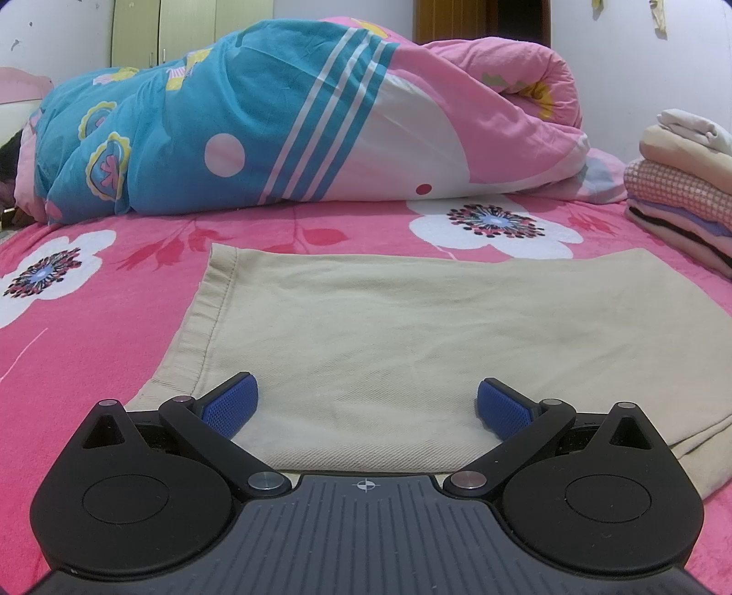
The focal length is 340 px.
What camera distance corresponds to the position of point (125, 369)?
0.577ft

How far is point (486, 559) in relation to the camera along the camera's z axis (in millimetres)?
39

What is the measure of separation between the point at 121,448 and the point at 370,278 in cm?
18.5

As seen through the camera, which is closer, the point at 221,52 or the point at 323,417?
the point at 323,417

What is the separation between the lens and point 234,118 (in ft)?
1.167

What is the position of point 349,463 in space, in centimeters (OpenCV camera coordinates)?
(-0.7, 6.4, 12.2)

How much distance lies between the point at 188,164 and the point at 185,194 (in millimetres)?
46

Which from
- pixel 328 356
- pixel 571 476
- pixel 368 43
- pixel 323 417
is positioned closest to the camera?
pixel 571 476

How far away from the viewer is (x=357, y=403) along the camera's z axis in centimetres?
14.6

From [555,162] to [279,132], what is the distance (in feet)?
1.385

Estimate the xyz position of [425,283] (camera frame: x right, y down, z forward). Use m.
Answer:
(0.039, -0.011, 0.225)

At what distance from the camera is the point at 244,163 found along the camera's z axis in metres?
0.385

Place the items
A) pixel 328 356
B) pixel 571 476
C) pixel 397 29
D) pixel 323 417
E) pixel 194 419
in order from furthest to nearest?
pixel 397 29, pixel 328 356, pixel 323 417, pixel 194 419, pixel 571 476

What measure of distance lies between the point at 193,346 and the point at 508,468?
15.7 centimetres

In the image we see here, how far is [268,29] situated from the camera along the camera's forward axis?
1.095 ft

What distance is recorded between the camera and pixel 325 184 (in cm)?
41.9

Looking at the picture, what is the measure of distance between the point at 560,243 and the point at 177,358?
423 mm

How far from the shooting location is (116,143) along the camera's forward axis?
39.1cm

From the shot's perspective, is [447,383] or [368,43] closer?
[447,383]

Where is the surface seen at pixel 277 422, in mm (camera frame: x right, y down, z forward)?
(-39, 52, 136)

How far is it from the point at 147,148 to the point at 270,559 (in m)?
0.542

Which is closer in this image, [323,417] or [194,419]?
[194,419]

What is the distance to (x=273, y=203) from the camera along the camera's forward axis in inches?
17.55
